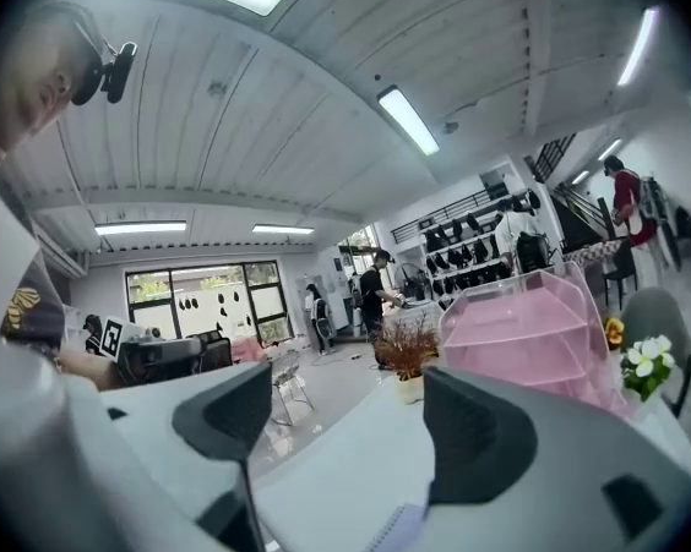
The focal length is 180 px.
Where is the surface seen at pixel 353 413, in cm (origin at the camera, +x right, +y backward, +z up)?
(2.5, -50.2, -43.1)

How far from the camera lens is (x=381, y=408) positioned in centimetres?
49.0

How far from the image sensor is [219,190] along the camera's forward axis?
2.04 metres

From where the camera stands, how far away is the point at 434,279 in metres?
2.92

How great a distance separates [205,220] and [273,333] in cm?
305.0

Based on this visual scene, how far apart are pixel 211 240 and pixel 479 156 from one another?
5315 millimetres

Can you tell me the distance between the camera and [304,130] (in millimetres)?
1607

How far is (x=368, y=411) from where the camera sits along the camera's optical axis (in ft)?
1.61

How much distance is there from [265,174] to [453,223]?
277.0 cm

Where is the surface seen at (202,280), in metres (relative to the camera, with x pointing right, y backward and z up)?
(-3.141, -3.500, -0.097)

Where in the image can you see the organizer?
[540, 332]

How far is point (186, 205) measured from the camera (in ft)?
5.86

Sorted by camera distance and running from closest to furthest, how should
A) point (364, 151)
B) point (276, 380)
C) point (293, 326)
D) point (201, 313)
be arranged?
point (276, 380) → point (364, 151) → point (201, 313) → point (293, 326)

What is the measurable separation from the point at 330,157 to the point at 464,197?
7.52 meters

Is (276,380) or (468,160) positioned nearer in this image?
(276,380)

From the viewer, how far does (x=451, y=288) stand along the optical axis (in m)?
2.76

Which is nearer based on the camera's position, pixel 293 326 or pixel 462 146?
pixel 462 146

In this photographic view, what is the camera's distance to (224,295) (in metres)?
3.79
